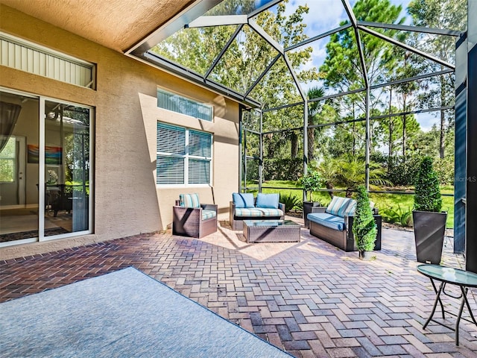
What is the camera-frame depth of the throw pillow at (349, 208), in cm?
486.3
